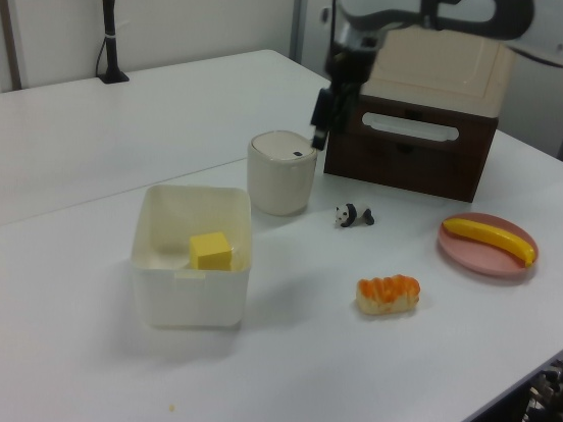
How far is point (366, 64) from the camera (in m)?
0.94
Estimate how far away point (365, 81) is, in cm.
95.4
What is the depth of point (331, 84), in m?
0.95
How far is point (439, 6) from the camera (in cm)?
69.5
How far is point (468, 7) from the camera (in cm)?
67.3
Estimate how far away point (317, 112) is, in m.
0.95
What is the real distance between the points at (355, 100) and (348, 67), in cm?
9.4
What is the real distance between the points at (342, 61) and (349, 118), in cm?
14.2
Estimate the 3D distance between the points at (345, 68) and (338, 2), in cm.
15.9
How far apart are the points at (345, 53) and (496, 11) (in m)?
0.31
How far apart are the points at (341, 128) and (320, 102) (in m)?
0.14
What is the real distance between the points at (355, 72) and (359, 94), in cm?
11.0
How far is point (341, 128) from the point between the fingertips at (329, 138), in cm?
4.3
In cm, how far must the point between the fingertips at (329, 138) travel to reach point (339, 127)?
4.3
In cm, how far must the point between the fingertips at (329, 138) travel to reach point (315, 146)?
5.0
